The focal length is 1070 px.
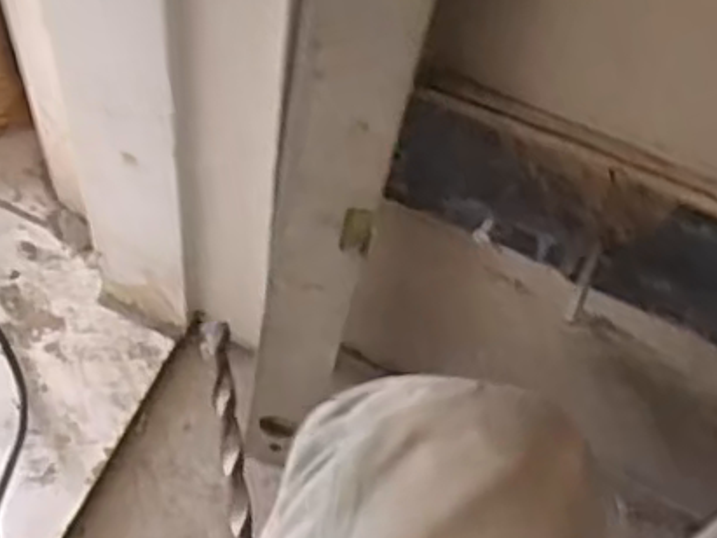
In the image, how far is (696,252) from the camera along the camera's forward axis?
50.9 centimetres

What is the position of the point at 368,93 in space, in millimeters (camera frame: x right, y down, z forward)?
(4, -75, 460)

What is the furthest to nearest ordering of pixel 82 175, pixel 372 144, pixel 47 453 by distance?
pixel 47 453 > pixel 82 175 > pixel 372 144

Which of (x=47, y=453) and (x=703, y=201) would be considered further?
(x=47, y=453)

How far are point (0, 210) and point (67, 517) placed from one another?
0.256 m

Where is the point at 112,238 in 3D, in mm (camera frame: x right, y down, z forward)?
(-168, -21, 719)

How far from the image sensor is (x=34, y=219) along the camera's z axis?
832 millimetres

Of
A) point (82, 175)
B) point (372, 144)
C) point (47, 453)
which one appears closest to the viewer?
point (372, 144)

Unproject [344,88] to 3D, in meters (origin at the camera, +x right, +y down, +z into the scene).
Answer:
(-0.007, -0.077, 0.462)

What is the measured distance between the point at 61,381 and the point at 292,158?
35.2cm

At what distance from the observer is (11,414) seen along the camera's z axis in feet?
2.477

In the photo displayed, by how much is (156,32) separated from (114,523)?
1.299ft

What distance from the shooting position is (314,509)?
0.483m

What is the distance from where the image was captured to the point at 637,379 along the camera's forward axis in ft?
2.152

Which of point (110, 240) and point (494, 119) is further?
point (110, 240)

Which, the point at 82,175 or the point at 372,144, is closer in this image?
the point at 372,144

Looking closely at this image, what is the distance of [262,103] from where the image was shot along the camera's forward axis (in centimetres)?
52.8

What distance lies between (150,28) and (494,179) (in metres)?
0.178

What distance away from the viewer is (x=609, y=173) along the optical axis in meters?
0.494

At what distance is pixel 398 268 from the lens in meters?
0.687

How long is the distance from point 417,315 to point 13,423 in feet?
0.990

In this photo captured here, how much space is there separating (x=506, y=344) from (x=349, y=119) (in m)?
0.280

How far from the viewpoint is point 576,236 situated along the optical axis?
543 millimetres
